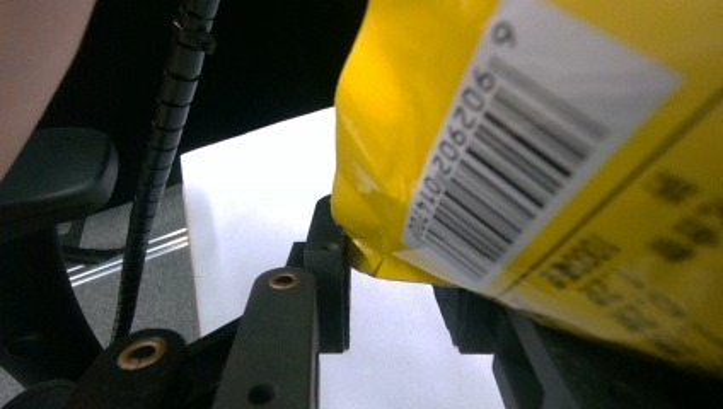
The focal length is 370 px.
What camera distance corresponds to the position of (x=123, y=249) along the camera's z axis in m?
1.179

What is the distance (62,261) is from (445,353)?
276mm

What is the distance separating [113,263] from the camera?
1.149 meters

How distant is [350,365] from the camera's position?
20.3cm

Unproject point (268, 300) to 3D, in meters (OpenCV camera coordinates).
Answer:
(-0.017, 0.018, 0.069)

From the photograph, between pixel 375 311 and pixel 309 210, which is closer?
pixel 375 311

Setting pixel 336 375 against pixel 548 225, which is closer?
pixel 548 225

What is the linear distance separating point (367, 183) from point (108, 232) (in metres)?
1.446

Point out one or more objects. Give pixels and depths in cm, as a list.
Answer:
- bag (529, 128): 4.4 cm

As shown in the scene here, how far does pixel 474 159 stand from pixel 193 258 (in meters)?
0.262

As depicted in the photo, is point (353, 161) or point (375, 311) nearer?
point (353, 161)

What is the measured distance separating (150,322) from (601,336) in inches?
46.08

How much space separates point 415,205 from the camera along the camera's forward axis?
0.247 ft

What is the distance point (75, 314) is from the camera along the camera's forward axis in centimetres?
29.3

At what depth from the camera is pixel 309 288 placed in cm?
7.2

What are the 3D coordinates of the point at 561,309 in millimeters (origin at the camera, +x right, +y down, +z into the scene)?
(30, 16, 56)

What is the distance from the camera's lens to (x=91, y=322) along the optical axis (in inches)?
40.10

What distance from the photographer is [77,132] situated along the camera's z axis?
248mm
